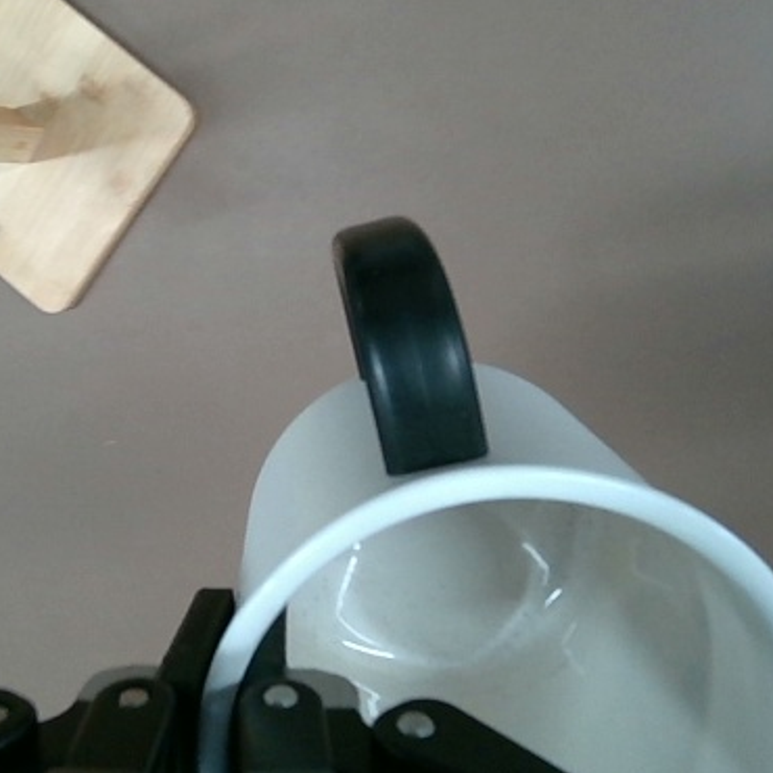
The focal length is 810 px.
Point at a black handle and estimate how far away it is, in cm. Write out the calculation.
Location: (414, 364)
Endpoints: (378, 220), (440, 465)
Size in the image = √((440 − 378)² + (465 − 220)²) = 253 px
Actual size ≈ 3.9 cm
Distance = focal length × actual size / size in the image = 810 × 3.9 / 253 = 12.5 cm
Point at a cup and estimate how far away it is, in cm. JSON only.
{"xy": [517, 583], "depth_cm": 19.7}
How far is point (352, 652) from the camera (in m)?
0.196
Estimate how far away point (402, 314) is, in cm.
11.6
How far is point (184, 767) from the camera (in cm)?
12.2
